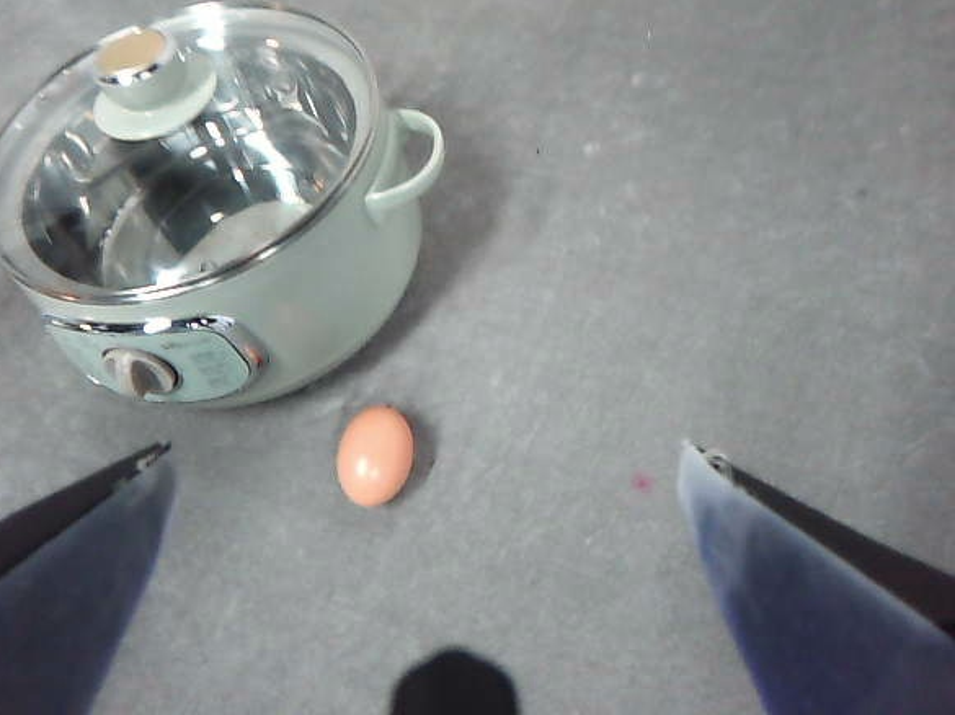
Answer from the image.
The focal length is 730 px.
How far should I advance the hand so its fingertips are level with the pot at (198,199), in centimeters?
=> 40
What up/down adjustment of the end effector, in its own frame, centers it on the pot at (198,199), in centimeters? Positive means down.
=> 4
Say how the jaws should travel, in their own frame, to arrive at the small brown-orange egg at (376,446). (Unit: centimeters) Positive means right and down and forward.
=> -4, 14, 24
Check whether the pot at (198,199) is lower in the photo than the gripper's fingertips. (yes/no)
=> No
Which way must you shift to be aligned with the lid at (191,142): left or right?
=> left
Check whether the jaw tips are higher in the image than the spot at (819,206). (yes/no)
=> No
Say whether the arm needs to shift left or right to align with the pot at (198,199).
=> left
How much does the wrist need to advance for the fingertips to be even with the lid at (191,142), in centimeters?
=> 39
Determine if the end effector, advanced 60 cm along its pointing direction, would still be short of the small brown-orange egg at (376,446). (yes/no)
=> No
